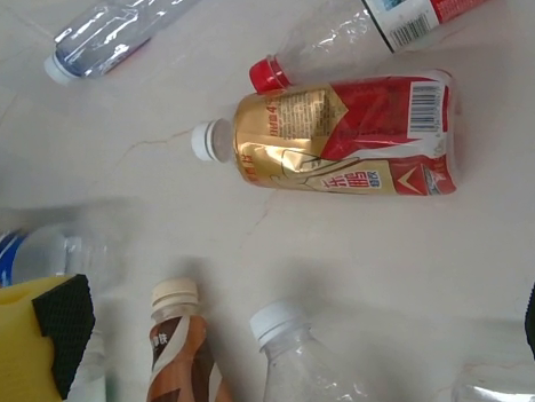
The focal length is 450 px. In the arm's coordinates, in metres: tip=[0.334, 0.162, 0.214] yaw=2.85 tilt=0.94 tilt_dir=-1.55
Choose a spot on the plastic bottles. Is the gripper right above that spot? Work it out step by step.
Plastic bottles: at (128, 13)
Where the gripper would land: (436, 322)
Error right in the image ~ -0.251 m
Error up in the image ~ 0.270 m
Image right, in the arm's axes = (cos(yaw), sin(yaw)) = (cos(2.85), sin(2.85)) = (-0.958, 0.287)
Image up, in the arm's axes = (-sin(yaw), cos(yaw)) = (-0.287, -0.958)
Move = error right * image right + error up * image up = -0.251 * (-0.958, 0.287) + 0.270 * (-0.287, -0.958) = (0.163, -0.331) m
Goal = tip + move = (0.334, 0.162) + (0.163, -0.331) = (0.497, -0.169) m
Distance to move = sqrt(0.163**2 + (-0.331)**2) = 0.369 m
Lined up (within 0.02 m)? 0.369 >= 0.02, so no
